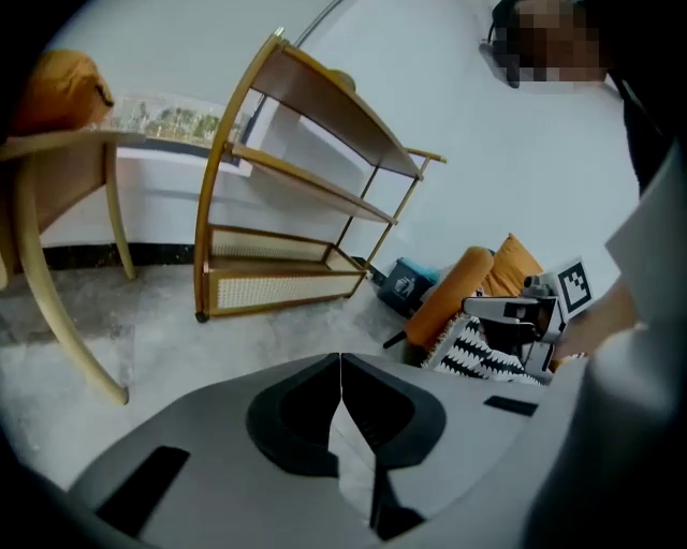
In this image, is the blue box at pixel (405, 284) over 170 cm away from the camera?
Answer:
No
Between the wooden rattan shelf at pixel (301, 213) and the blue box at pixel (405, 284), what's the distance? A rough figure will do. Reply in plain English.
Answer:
A string stretched from the wooden rattan shelf at pixel (301, 213) to the blue box at pixel (405, 284) would measure 70 cm.
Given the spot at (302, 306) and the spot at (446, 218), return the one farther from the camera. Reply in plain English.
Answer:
Between the spot at (446, 218) and the spot at (302, 306), the one that lies farther from the camera is the spot at (446, 218).
